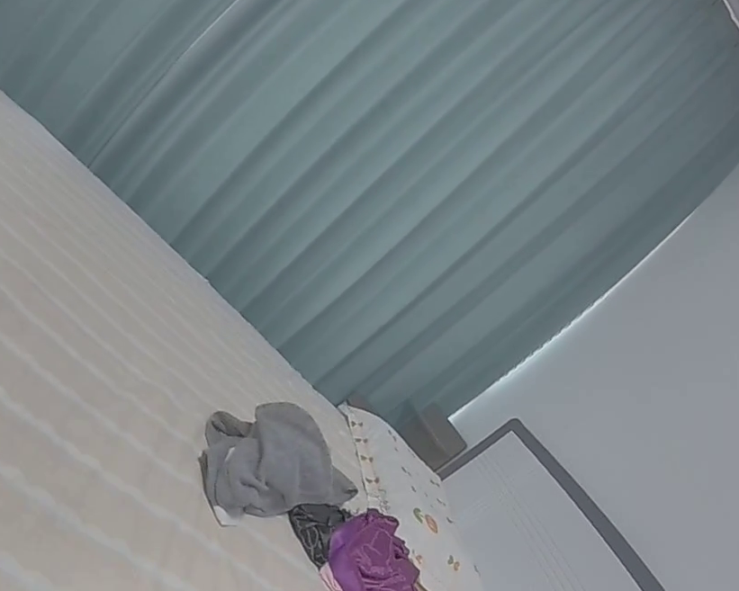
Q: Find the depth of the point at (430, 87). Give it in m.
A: ~1.688 meters
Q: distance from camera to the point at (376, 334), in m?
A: ~1.844 meters
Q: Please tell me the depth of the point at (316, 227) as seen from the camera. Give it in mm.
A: ~1708 millimeters
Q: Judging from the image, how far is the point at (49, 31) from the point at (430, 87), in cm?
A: ~133.5 centimeters
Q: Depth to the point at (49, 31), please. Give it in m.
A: ~1.366 meters
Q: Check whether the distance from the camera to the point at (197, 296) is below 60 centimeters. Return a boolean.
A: False
